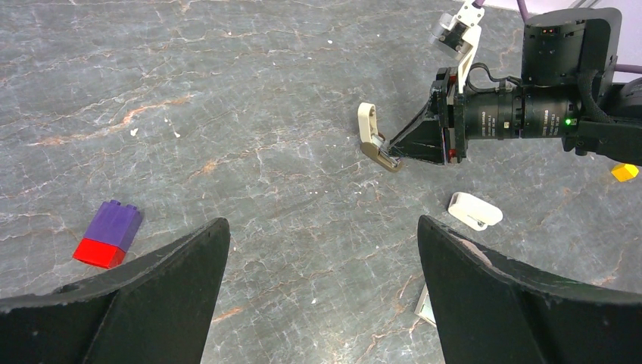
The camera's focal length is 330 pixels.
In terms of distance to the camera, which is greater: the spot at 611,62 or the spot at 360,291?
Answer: spot at 360,291
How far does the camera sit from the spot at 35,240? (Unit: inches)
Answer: 12.4
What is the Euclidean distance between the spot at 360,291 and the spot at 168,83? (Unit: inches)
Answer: 14.0
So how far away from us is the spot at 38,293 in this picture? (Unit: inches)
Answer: 11.9
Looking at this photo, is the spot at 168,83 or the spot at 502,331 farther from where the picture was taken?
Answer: spot at 168,83
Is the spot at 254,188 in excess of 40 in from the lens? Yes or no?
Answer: No.
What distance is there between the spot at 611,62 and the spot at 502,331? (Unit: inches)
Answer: 13.0
